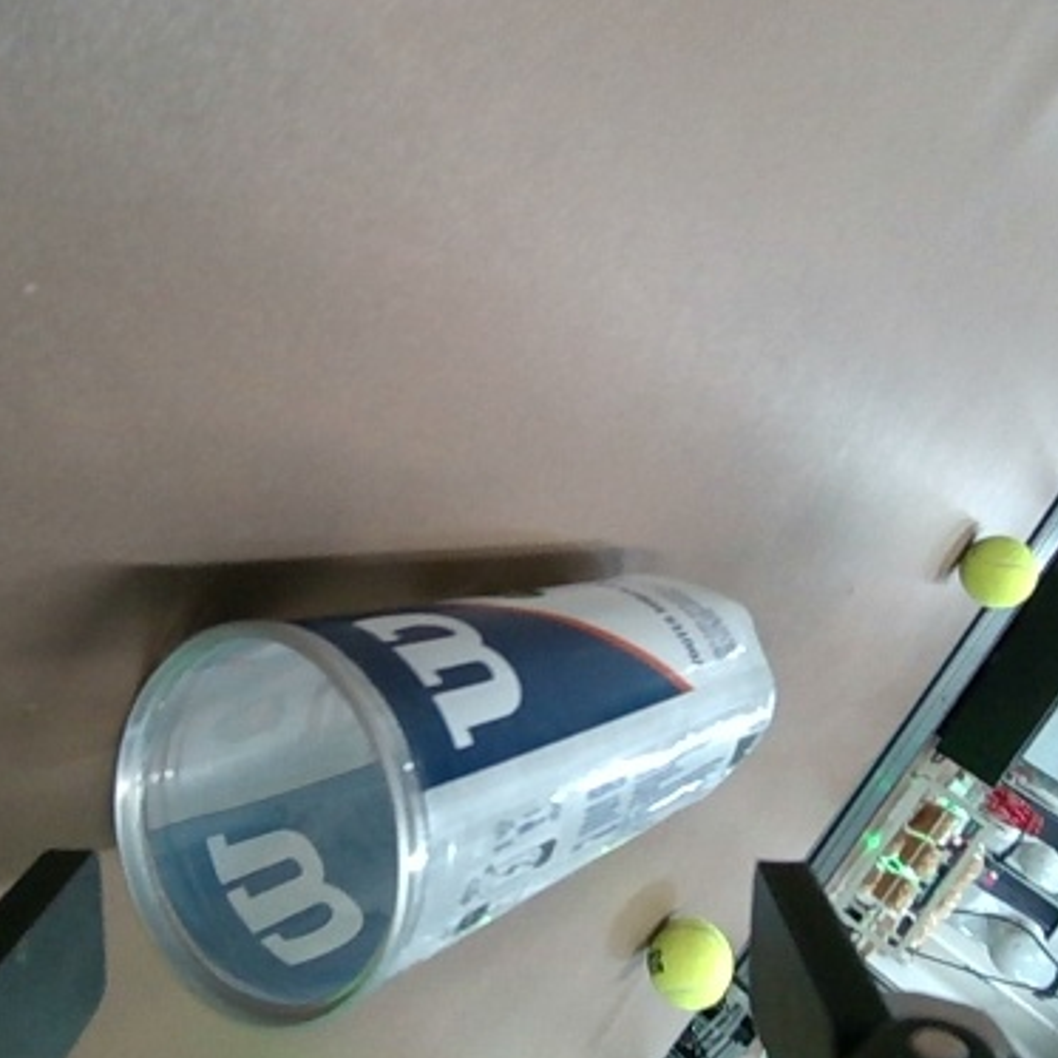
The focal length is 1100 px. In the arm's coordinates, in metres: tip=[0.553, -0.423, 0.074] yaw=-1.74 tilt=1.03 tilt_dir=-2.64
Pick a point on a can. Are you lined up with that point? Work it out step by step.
Can: at (347, 789)
Going straight down, the gripper lands at: (119, 622)
Gap right in the image: about 0.012 m
Gap up in the image: about -0.024 m
Image right, in the arm's axes = (cos(yaw), sin(yaw)) = (cos(-1.74), sin(-1.74)) = (-0.168, -0.986)
Image up, in the arm's axes = (-sin(yaw), cos(yaw)) = (0.986, -0.168)
Move = gap right * image right + gap up * image up = 0.012 * (-0.168, -0.986) + (-0.024) * (0.986, -0.168) = (-0.026, -0.008) m
Target = tip + move = (0.553, -0.423) + (-0.026, -0.008) = (0.527, -0.431) m
Length of the move = sqrt((-0.026)^2 + (-0.008)^2) = 0.027 m
Lined up (within 0.02 m)? 0.027 >= 0.02, so no
